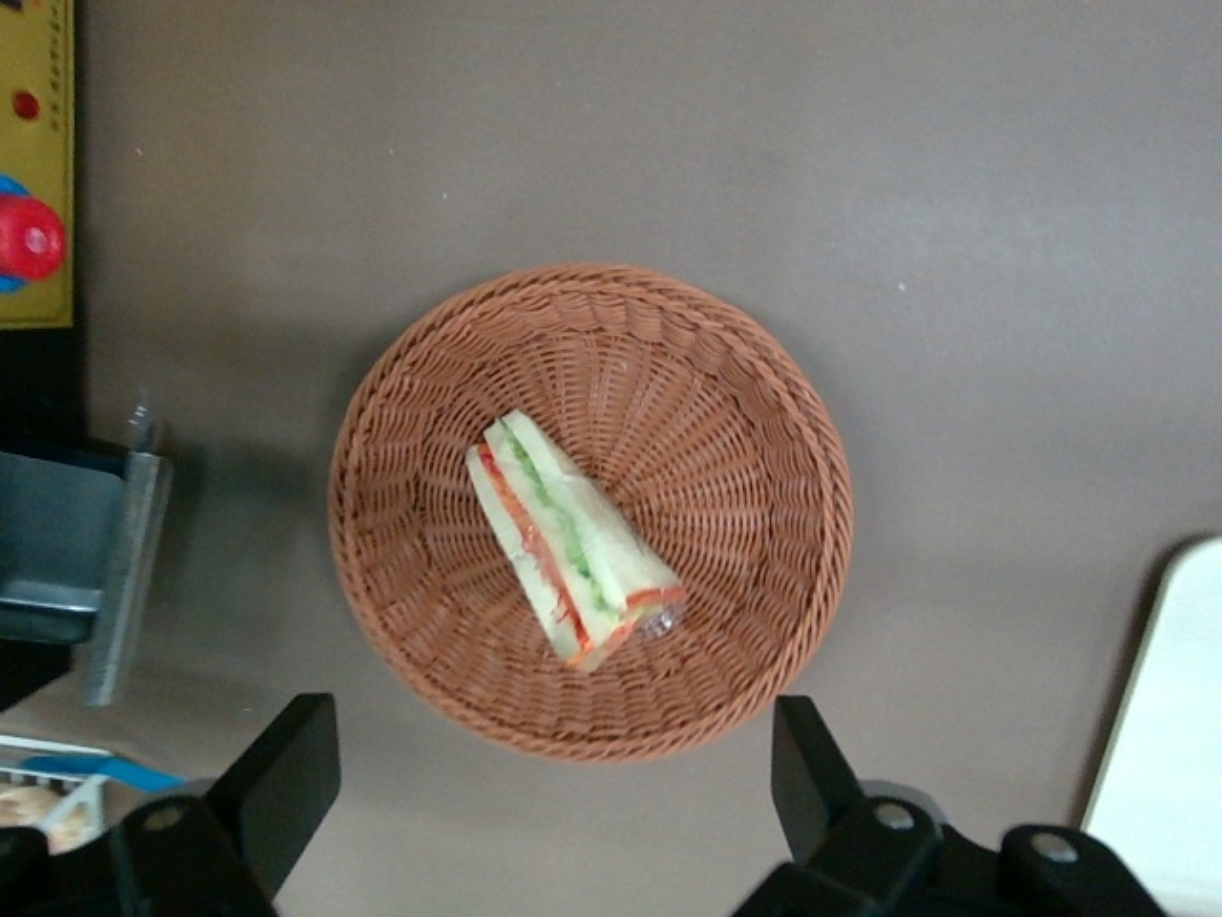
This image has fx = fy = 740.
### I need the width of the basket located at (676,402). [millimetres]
Around 290 mm.

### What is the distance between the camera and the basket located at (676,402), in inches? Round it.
Around 17 in.

